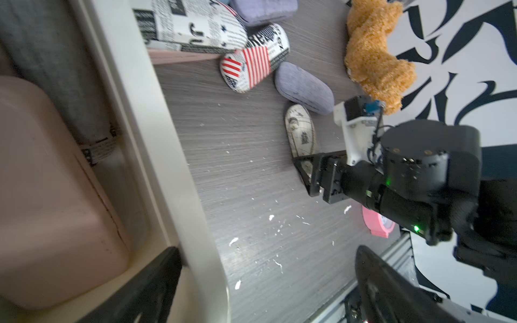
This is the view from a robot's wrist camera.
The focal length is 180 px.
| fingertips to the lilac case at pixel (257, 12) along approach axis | 32.6 centimeters. |
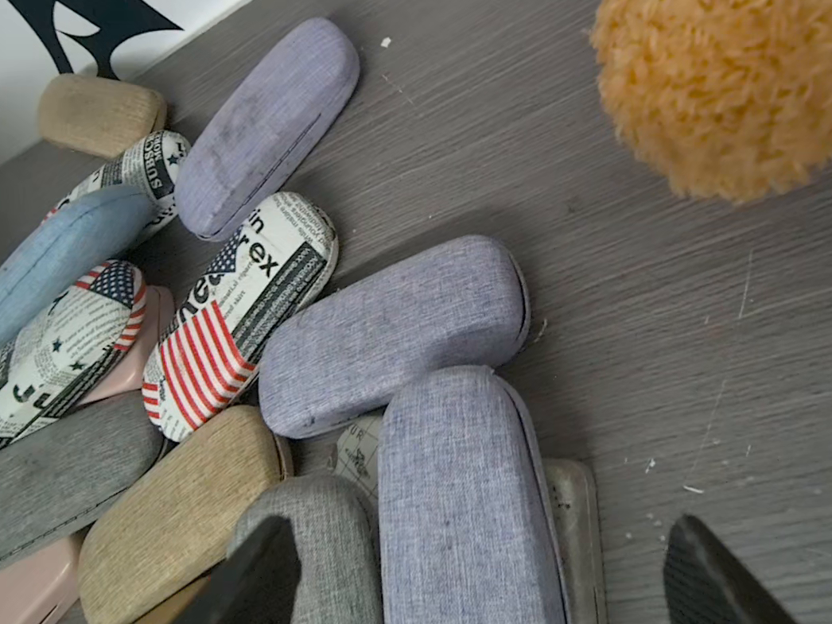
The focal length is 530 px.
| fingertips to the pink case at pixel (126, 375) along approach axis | 19.1 centimeters. |
